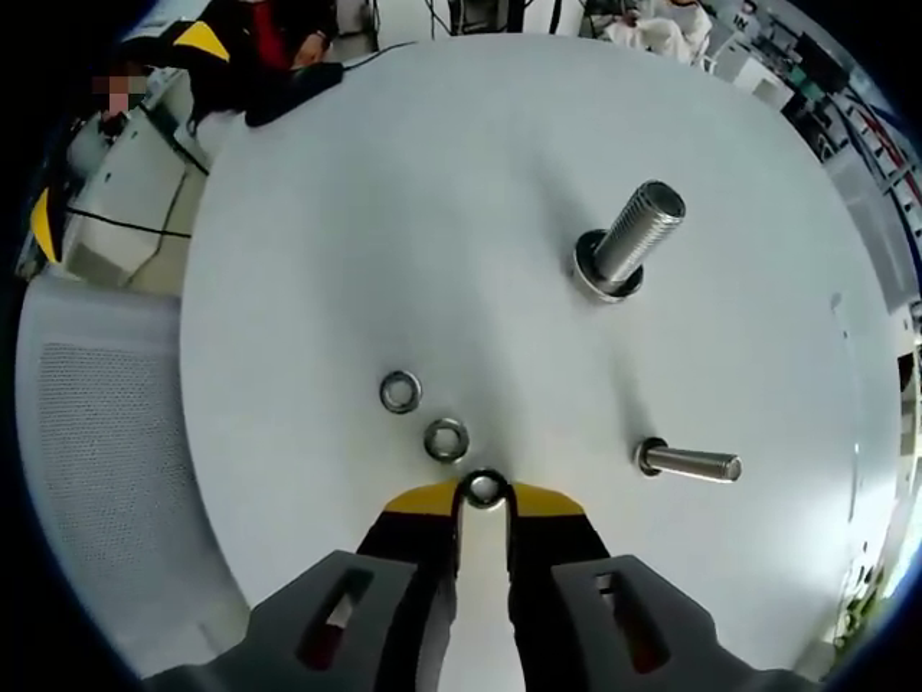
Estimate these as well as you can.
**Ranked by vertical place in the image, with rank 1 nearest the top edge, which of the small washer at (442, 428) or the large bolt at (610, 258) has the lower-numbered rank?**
The large bolt.

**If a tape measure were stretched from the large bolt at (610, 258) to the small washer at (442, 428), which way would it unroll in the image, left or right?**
Left.

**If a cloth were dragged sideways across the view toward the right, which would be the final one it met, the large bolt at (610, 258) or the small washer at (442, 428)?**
The large bolt.

